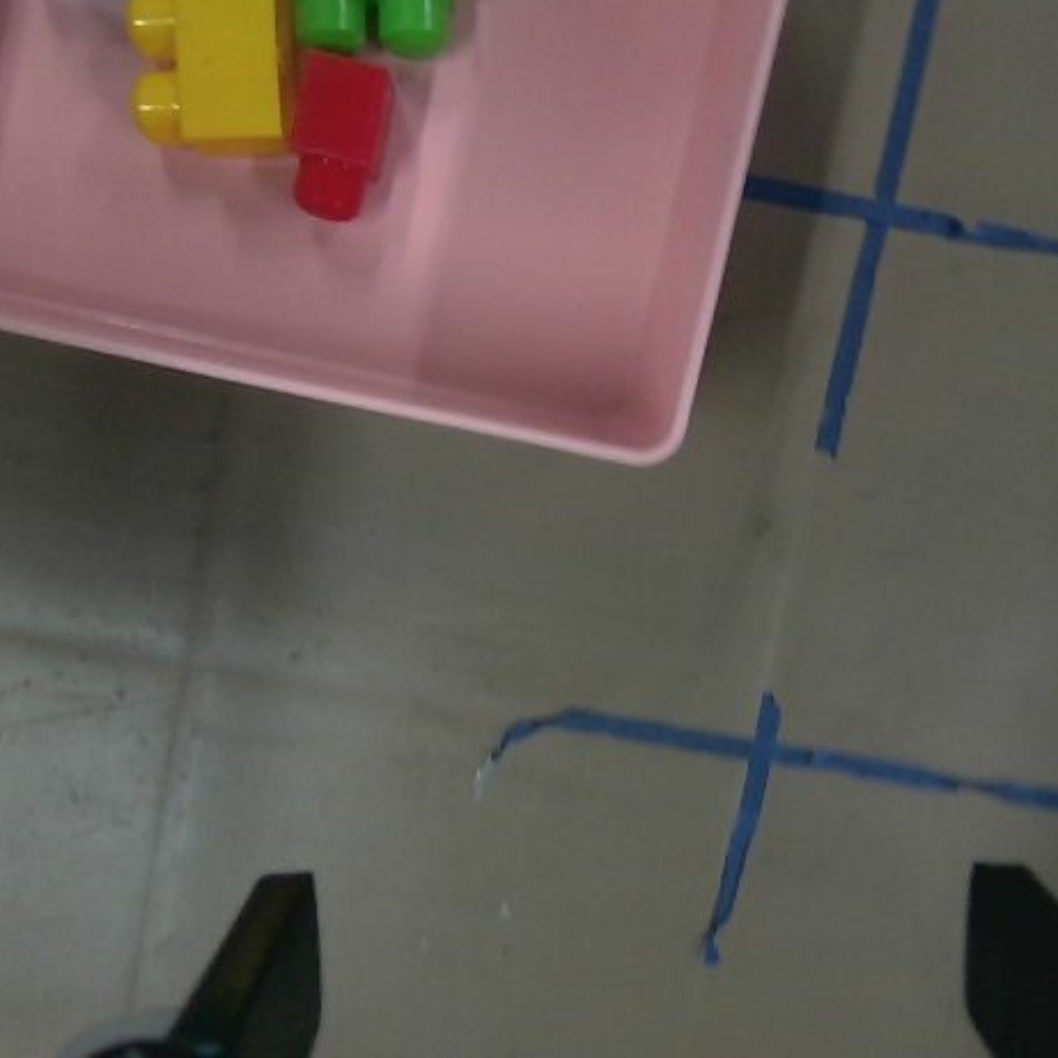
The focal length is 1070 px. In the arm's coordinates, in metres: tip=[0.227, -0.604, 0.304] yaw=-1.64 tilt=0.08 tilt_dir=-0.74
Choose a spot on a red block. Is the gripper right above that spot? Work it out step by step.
Red block: at (347, 95)
Going straight down, the gripper lands at: (556, 606)
Offset right in the picture ≈ -0.075 m
Offset up in the picture ≈ 0.202 m
Picture right, in the arm's axes = (cos(yaw), sin(yaw)) = (cos(-1.64), sin(-1.64)) = (-0.069, -0.998)
Picture up, in the arm's axes = (-sin(yaw), cos(yaw)) = (0.998, -0.069)
Move = offset right · picture right + offset up · picture up = -0.075 · (-0.069, -0.998) + 0.202 · (0.998, -0.069) = (0.207, 0.061) m
Target = tip + move = (0.227, -0.604) + (0.207, 0.061) = (0.434, -0.543) m
Length of the move = √(0.207² + 0.061²) = 0.216 m
Lined up (within 0.02 m)? 0.216 ≥ 0.02, so no
